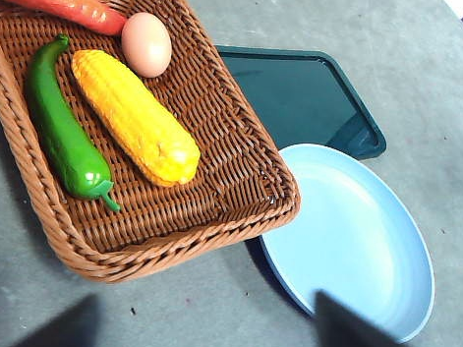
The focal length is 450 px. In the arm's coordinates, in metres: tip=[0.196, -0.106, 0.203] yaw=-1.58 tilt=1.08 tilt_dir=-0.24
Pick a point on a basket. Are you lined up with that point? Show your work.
Basket: at (264, 217)
Where the gripper would land, going straight down: below the image
Error right in the image ≈ 0.095 m
Error up in the image ≈ 0.135 m
Image right, in the arm's axes = (cos(yaw), sin(yaw)) = (cos(-1.58), sin(-1.58)) = (-0.009, -1.000)
Image up, in the arm's axes = (-sin(yaw), cos(yaw)) = (1.000, -0.009)
Move = error right * image right + error up * image up = 0.095 * (-0.009, -1.000) + 0.135 * (1.000, -0.009) = (0.134, -0.096) m
New position = tip + move = (0.196, -0.106) + (0.134, -0.096) = (0.330, -0.202) m
Length of the move = sqrt(0.134^2 + (-0.096)^2) = 0.165 m
Lined up (within 0.02 m)? 0.165 >= 0.02, so no
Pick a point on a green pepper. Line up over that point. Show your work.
Green pepper: at (65, 136)
Where the gripper would land, going straight down: below the image
Error right in the image ≈ -0.051 m
Error up in the image ≈ 0.169 m
Image right, in the arm's axes = (cos(yaw), sin(yaw)) = (cos(-1.58), sin(-1.58)) = (-0.009, -1.000)
Image up, in the arm's axes = (-sin(yaw), cos(yaw)) = (1.000, -0.009)
Move = error right * image right + error up * image up = -0.051 * (-0.009, -1.000) + 0.169 * (1.000, -0.009) = (0.169, 0.049) m
New position = tip + move = (0.196, -0.106) + (0.169, 0.049) = (0.365, -0.057) m
Length of the move = sqrt(0.169^2 + 0.049^2) = 0.176 m
Lined up before the move (within 0.02 m)? 0.176 >= 0.02, so no
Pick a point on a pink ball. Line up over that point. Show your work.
Pink ball: at (146, 42)
Where the gripper would land, going straight down: below the image
Error right in the image ≈ -0.008 m
Error up in the image ≈ 0.290 m
Image right, in the arm's axes = (cos(yaw), sin(yaw)) = (cos(-1.58), sin(-1.58)) = (-0.009, -1.000)
Image up, in the arm's axes = (-sin(yaw), cos(yaw)) = (1.000, -0.009)
Move = error right * image right + error up * image up = -0.008 * (-0.009, -1.000) + 0.290 * (1.000, -0.009) = (0.290, 0.005) m
New position = tip + move = (0.196, -0.106) + (0.290, 0.005) = (0.486, -0.101) m
Length of the move = sqrt(0.290^2 + 0.005^2) = 0.290 m
Lined up before the move (within 0.02 m)? 0.290 >= 0.02, so no
